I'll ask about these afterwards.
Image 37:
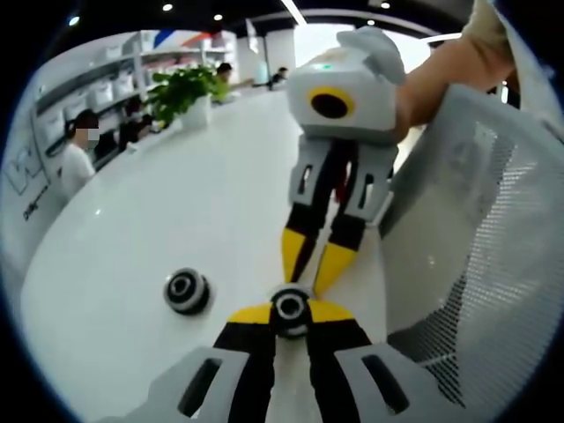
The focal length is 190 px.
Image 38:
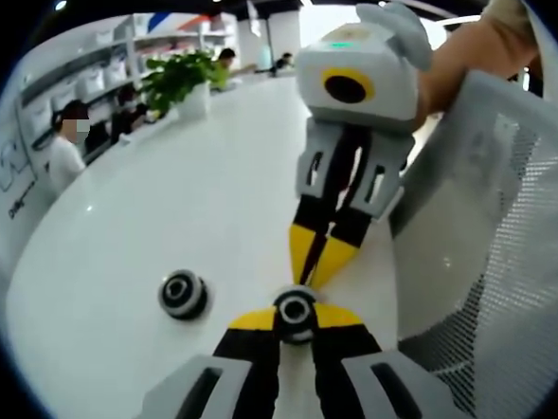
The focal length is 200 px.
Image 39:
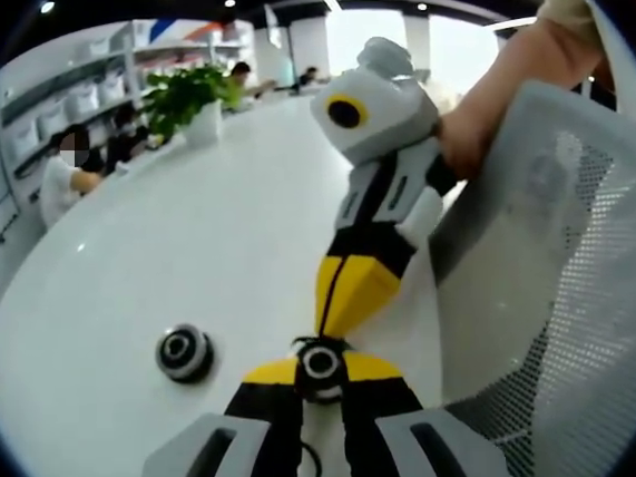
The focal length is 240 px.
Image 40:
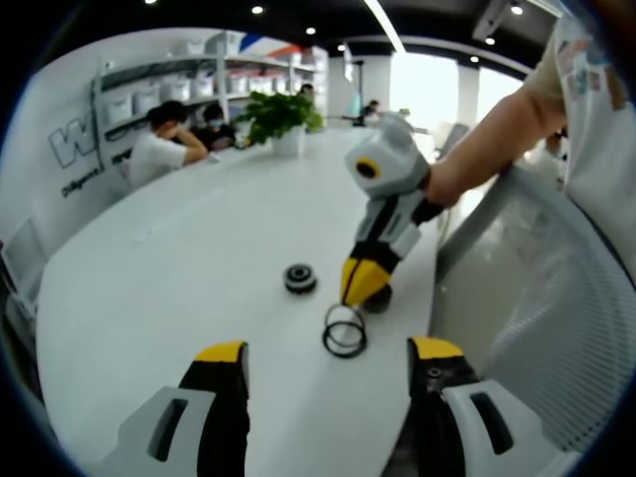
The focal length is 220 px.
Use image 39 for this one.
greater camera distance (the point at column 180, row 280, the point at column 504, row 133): The point at column 180, row 280.
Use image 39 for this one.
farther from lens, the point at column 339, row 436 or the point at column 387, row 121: The point at column 387, row 121.
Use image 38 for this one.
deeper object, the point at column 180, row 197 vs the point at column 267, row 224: The point at column 180, row 197.
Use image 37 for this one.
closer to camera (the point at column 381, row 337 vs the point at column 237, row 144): The point at column 381, row 337.
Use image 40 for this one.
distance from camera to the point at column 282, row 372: 0.182m.
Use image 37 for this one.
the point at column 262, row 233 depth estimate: 0.202m.
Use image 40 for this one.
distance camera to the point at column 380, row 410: 0.144m.
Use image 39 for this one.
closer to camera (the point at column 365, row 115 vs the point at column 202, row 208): The point at column 365, row 115.
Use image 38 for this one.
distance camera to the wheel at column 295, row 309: 0.125m.
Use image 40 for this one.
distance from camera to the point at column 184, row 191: 0.636m.
